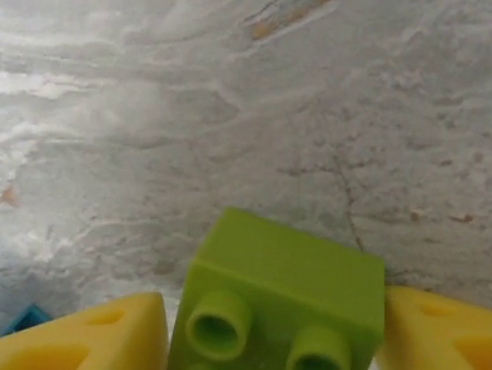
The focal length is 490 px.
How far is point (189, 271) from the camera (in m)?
0.076
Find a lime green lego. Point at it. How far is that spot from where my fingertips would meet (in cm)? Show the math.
Where the fingertips would meet: pixel (270, 312), depth ≈ 9.3 cm
Lime green lego: pixel (282, 309), depth ≈ 7.4 cm
Ahead = object depth − fingertip depth = 7.4 − 9.3 = -1.9 cm
Right of the fingertips ≈ 0.2 cm
Down from the fingertips ≈ -0.8 cm
Distance = √(ahead² + right² + down²) = √((-1.9)² + 0.2² + (-0.8)²) = 2.1 cm
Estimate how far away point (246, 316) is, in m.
0.075
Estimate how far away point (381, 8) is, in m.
0.076
